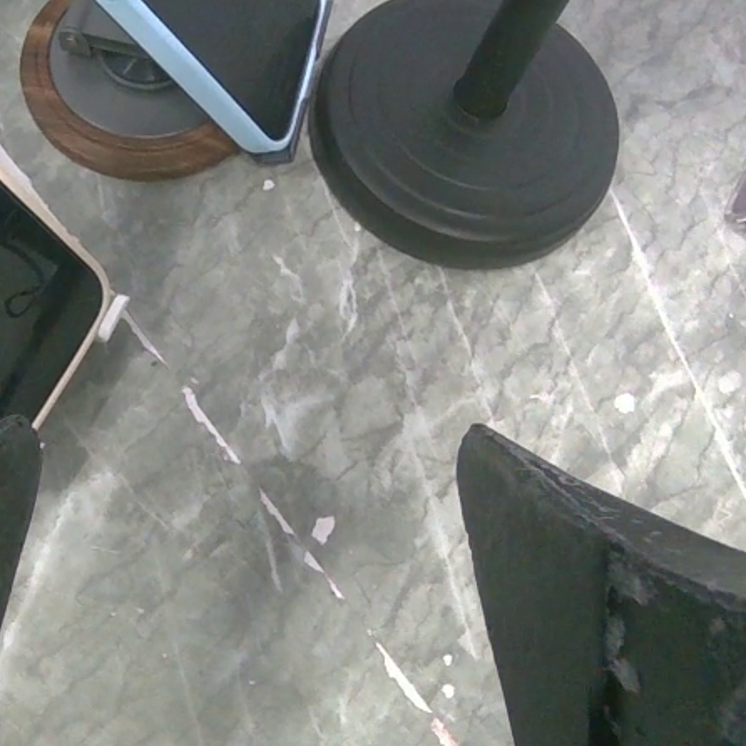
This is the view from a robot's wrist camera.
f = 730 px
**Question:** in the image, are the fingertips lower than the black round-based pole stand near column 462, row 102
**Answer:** yes

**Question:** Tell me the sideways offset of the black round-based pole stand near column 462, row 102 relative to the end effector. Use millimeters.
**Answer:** right: 69 millimeters

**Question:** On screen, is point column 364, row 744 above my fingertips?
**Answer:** no

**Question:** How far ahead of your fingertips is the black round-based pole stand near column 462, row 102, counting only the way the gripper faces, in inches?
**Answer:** 5.6 inches

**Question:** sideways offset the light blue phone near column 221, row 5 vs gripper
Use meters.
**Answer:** left: 0.012 meters

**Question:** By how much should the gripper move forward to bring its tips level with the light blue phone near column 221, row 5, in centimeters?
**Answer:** 13.5 centimeters

